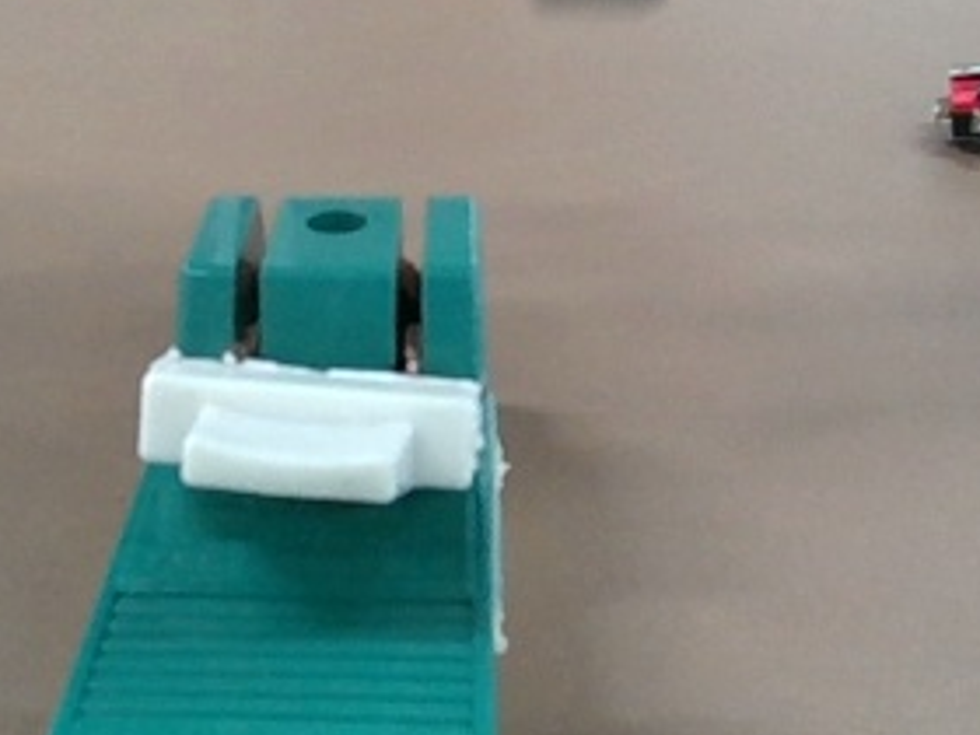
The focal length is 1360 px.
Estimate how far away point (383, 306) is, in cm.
17.8
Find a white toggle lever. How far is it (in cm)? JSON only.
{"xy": [309, 432], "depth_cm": 15.6}
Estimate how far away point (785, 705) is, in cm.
17.1
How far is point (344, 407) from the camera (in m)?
0.16
